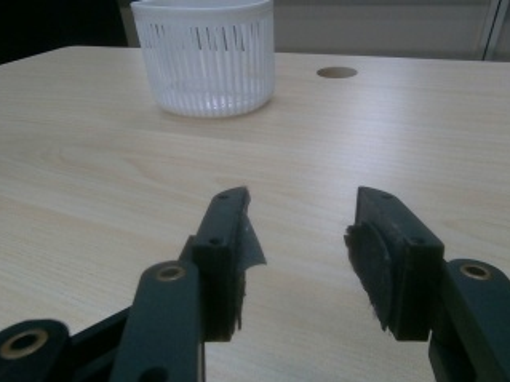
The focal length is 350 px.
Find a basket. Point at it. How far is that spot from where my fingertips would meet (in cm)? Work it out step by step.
Where the fingertips would meet: at (297, 212), depth ~ 11.2 cm
Basket: at (203, 55), depth ~ 29.1 cm
Forward = object depth - fingertip depth = 29.1 - 11.2 = 17.9 cm
Right of the fingertips ~ -6.4 cm
Down from the fingertips ~ -12.1 cm
Straight-line distance = sqrt(forward**2 + right**2 + down**2) = sqrt(17.9**2 + (-6.4)**2 + (-12.1)**2) = 22.5 cm
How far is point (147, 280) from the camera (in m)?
0.067
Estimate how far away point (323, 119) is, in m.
0.321
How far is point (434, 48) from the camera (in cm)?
144.1
